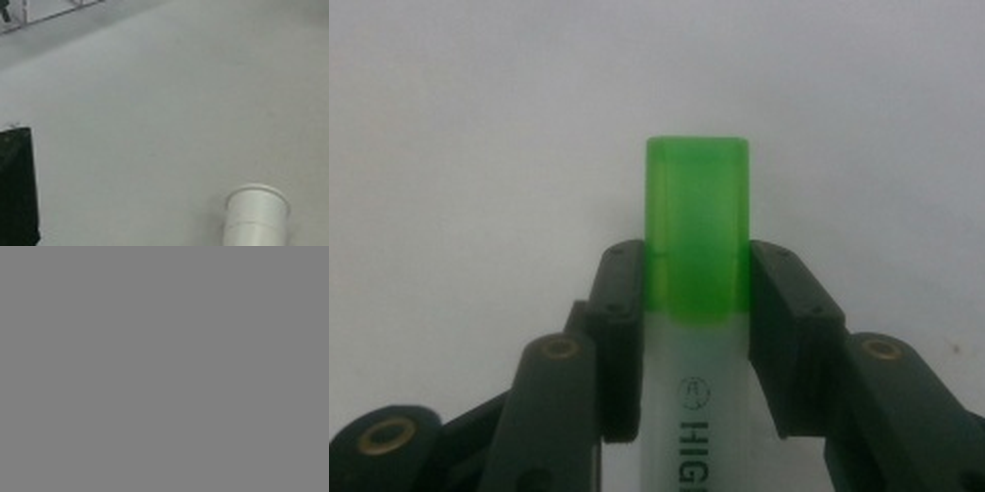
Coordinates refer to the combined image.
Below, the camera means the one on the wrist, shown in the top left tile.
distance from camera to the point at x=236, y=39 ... 318 millimetres
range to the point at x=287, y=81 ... 291 millimetres
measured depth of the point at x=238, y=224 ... 180 millimetres
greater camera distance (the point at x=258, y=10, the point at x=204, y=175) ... the point at x=258, y=10
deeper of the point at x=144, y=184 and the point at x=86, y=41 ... the point at x=86, y=41
